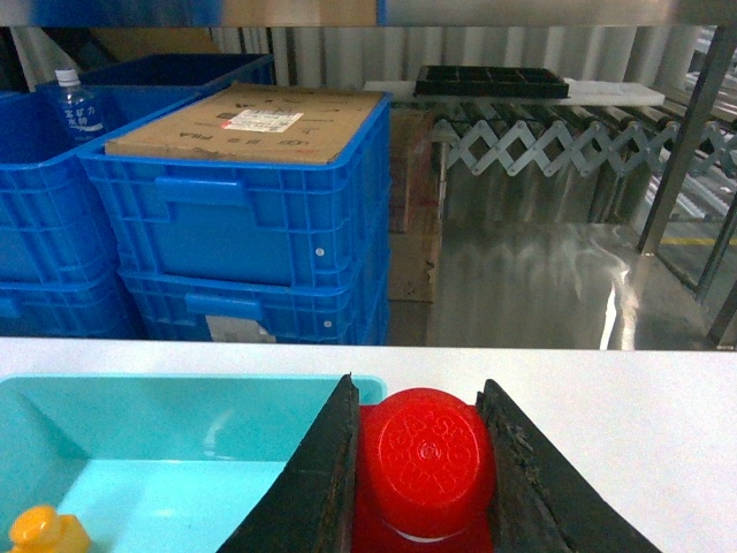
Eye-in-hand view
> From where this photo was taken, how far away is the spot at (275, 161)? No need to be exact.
21 inches
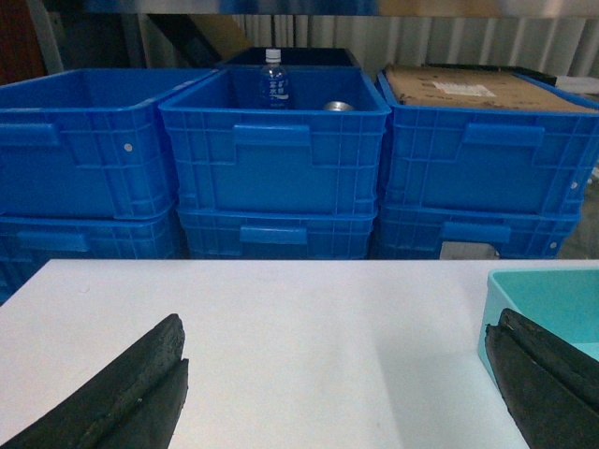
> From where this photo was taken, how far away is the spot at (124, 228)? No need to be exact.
22 inches
